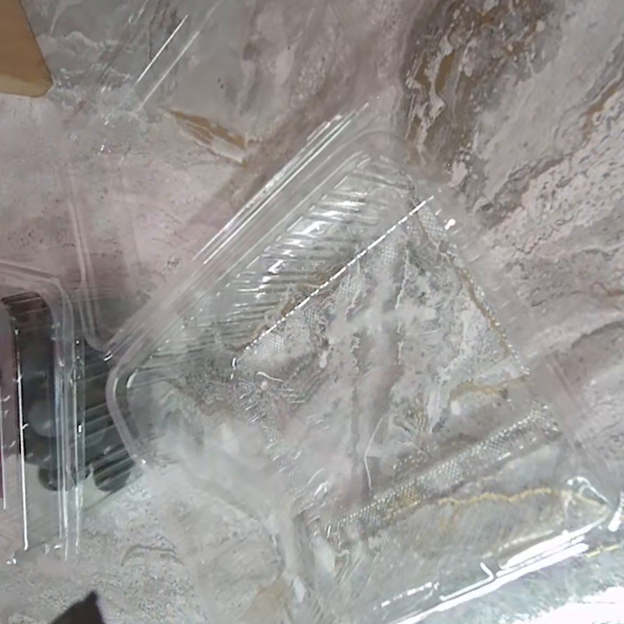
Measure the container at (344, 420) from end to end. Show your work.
Physical span ≈ 18.7 cm
Opposite edges: (235, 217), (442, 609)
Apparent span = √((442 − 235)² + (609 − 217)²) = 443 px
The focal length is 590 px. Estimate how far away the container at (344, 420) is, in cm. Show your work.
Distance from the camera = focal length × physical span / apparent span = 590 × 18.7 / 443 = 24.9 cm
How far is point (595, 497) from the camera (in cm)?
21.6
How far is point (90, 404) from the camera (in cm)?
33.9
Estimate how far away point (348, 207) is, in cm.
24.8
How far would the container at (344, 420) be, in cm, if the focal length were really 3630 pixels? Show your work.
Distance from the camera = focal length × physical span / apparent span = 3630 × 18.7 / 443 = 153.2 cm
